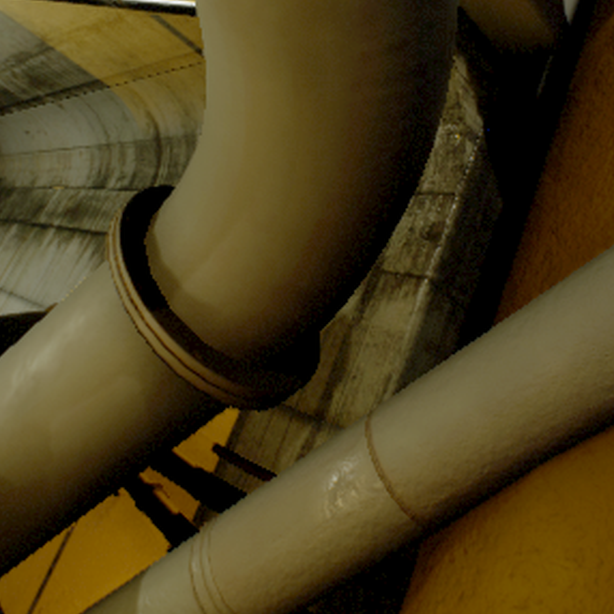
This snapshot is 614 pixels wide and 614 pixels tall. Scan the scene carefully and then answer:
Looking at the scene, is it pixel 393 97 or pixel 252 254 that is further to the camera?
pixel 252 254

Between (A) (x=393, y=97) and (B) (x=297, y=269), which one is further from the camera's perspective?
(B) (x=297, y=269)

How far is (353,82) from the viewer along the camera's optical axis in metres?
1.13

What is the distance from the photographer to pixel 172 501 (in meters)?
2.41

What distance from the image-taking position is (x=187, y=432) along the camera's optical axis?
188cm

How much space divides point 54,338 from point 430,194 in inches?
45.2

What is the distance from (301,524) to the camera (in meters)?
1.44

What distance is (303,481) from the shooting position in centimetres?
146

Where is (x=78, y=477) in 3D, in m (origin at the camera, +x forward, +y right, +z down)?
(1.87, -0.58, 0.41)

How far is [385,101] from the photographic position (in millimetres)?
1178

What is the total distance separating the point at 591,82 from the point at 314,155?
77 centimetres

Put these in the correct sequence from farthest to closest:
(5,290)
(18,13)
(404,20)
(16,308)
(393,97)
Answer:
(5,290), (16,308), (18,13), (393,97), (404,20)

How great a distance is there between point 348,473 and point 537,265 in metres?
0.58

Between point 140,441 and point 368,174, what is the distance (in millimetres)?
928

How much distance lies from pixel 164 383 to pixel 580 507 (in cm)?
92

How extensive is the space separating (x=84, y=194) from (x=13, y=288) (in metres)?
0.73

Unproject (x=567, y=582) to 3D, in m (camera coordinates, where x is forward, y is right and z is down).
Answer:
(1.19, 0.42, 0.42)

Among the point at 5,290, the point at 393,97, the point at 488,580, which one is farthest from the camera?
the point at 5,290

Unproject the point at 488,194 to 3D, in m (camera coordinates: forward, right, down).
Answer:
(2.14, 0.58, -0.37)

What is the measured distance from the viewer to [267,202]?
4.43 feet

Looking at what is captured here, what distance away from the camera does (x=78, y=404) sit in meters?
1.74

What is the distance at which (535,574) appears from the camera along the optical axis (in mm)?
1224

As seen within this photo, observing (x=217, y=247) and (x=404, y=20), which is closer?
(x=404, y=20)
